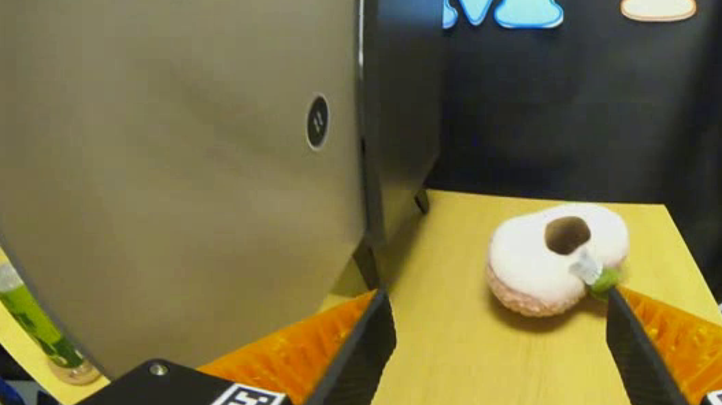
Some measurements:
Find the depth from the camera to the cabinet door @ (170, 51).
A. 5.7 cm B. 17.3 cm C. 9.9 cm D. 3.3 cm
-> B
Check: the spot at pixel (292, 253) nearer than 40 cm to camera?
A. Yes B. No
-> A
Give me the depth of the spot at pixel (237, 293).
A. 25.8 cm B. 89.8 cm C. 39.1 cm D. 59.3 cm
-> A
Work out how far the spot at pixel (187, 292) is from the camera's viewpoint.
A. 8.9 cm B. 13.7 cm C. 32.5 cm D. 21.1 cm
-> D
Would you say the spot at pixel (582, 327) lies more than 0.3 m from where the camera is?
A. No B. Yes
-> B
